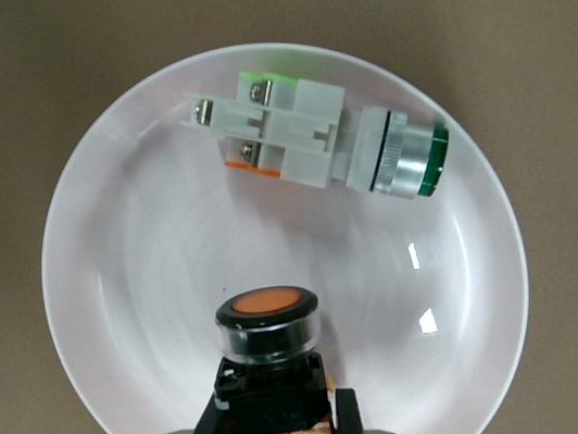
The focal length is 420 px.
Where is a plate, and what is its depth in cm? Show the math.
Position in the image: (161, 232)
Edge pixels: (42, 251), (523, 249)
Span in the image = √((523 − 42)² + (251 − 249)²) = 481 px
True span ≈ 17.9 cm
Distance from the camera = focal length × true span / span in the image = 420 × 17.9 / 481 = 15.6 cm
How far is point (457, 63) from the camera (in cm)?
14.9
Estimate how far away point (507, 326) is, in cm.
15.3
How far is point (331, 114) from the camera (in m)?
0.12
